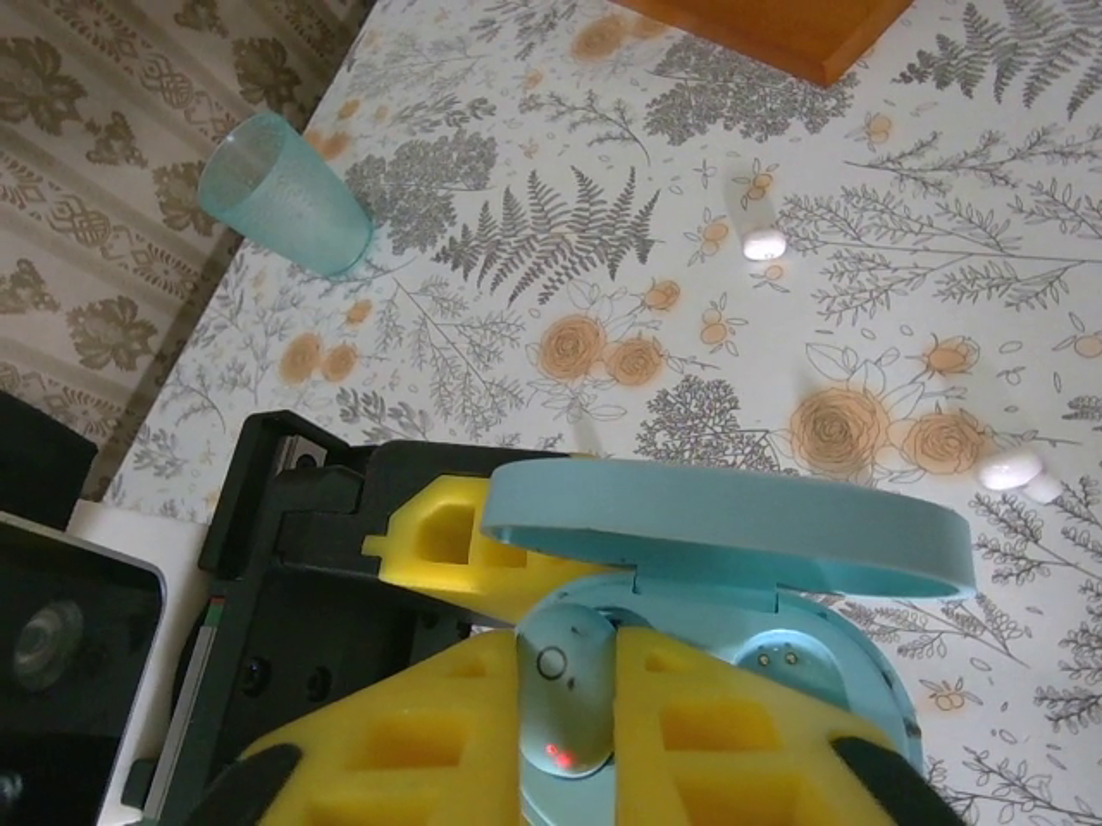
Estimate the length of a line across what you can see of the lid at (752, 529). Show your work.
Real size ≈ 5.6 cm
Edge pixels: (486, 502), (971, 553)
Size in pixels = √((971 - 486)² + (553 - 502)²) = 488 px
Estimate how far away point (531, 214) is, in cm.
42.8
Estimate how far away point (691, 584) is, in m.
0.101
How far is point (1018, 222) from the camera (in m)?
0.291
